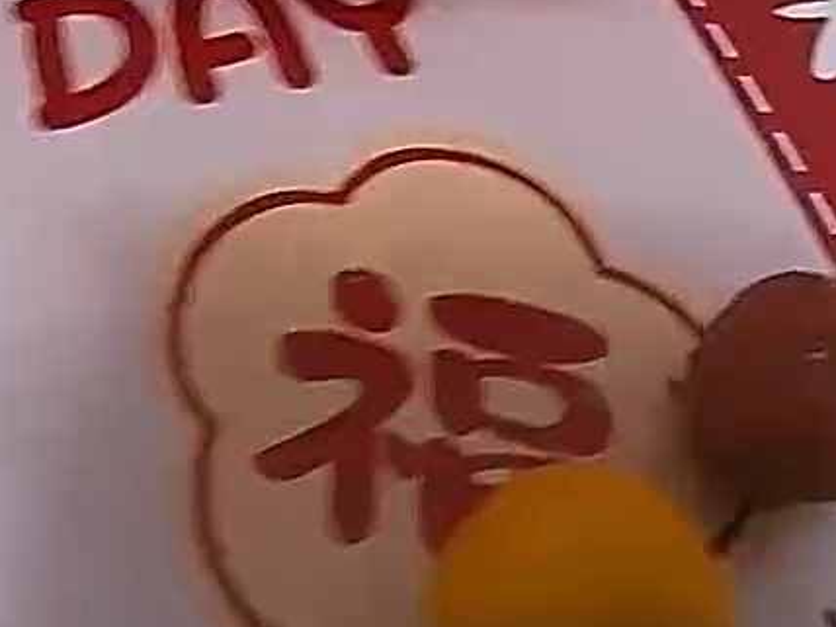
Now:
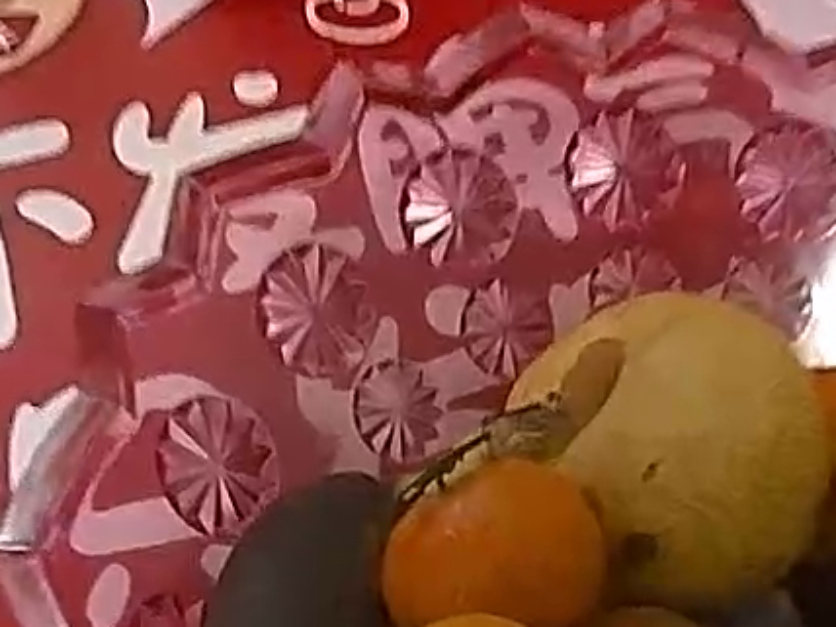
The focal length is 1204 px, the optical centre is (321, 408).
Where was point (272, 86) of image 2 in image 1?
out of view
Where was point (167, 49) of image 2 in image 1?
out of view
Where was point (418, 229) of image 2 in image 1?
out of view
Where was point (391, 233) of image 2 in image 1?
out of view
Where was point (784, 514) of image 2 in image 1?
out of view
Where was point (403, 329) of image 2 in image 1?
out of view
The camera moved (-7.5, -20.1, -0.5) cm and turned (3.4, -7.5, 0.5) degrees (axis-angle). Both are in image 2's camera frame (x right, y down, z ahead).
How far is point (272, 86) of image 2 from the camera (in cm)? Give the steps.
Match in image 1: out of view, so can't triangulate
Depth ≈ 36.1 cm
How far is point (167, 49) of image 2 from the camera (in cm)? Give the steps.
Match in image 1: out of view, so can't triangulate
Depth ≈ 37.2 cm
